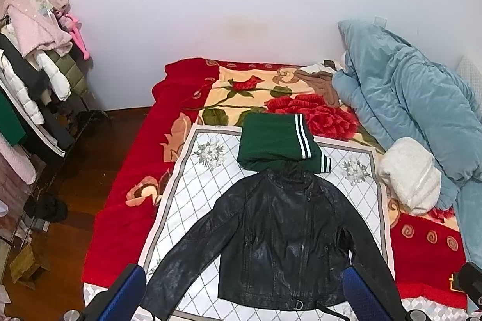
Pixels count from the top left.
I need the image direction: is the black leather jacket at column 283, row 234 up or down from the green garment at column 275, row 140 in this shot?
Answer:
down
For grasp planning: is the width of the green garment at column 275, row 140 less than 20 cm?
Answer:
No.
